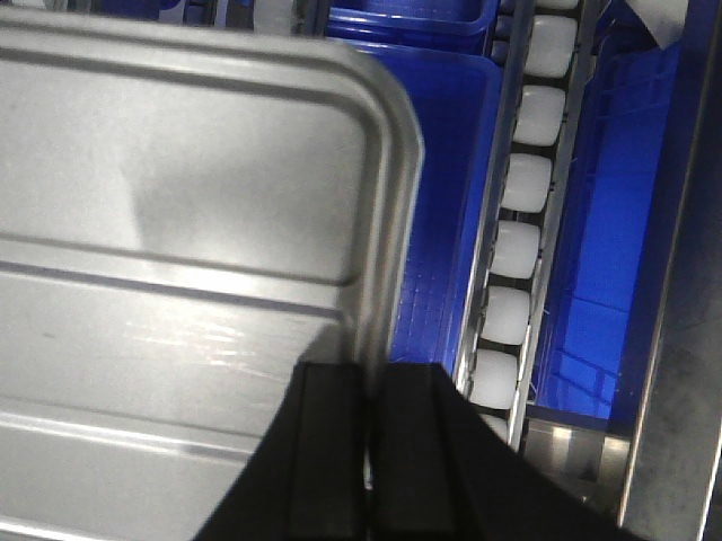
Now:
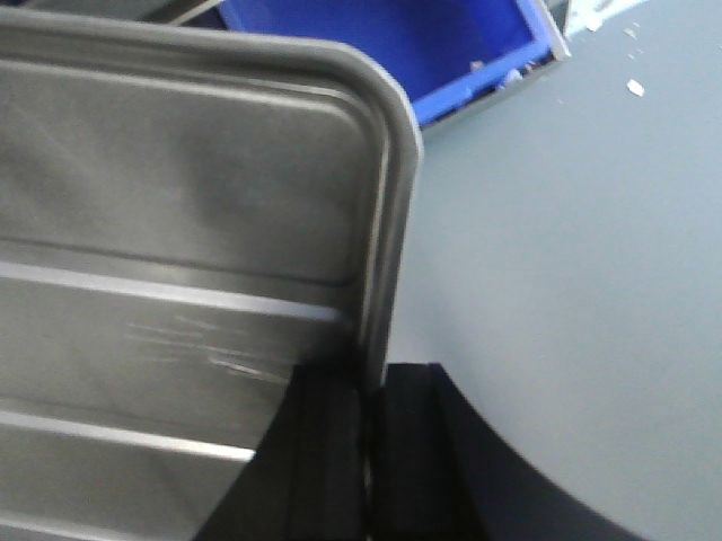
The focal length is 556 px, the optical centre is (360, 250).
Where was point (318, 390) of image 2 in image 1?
[326, 376]
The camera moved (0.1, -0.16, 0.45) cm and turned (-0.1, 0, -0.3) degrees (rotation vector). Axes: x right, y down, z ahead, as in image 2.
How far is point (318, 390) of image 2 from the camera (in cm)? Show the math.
In image 1: (326, 376)
Lens distortion: small
Corrected for the turn = (326, 376) rotated by (0.1, 0, 0.3) degrees = (325, 375)
Parallax in y = 375 − 390 = -15 px
Pixels from centre = 375 − 250 = 125 px
Depth = (focal length × move down − pixels from centre × move ahead) ÷ parallax = (556 × (-0.16) − 125 × 0.45) ÷ (-15) = (-88.96 − 56.25) ÷ (-15) = -145.21 ÷ (-15) = 9.7 cm
